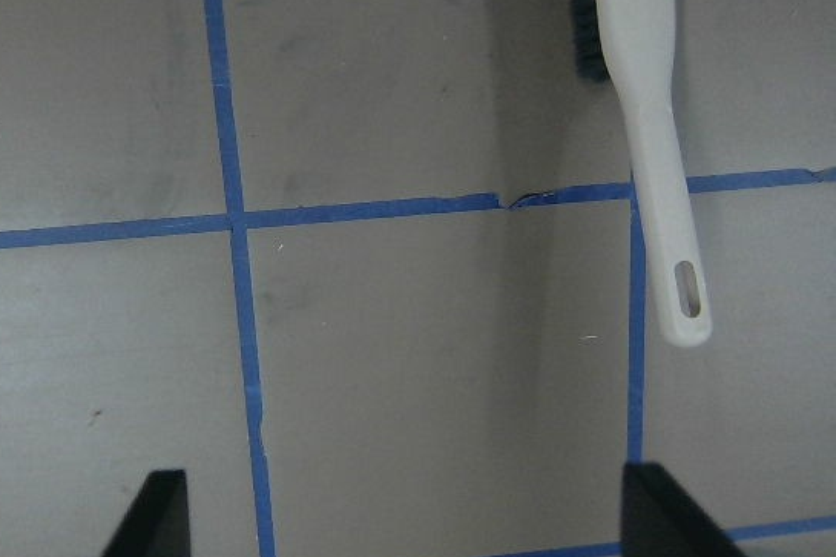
### How far does the arm still need to advance before the fingertips are even with the brush located at (638, 56)? Round it. Spell it out.
eight inches

### which way to nudge the arm for the brush located at (638, 56), left or right
right

### wrist view, how much up or down to line the jaws with the brush located at (638, 56)? Round it. Spell it out.
up: five inches

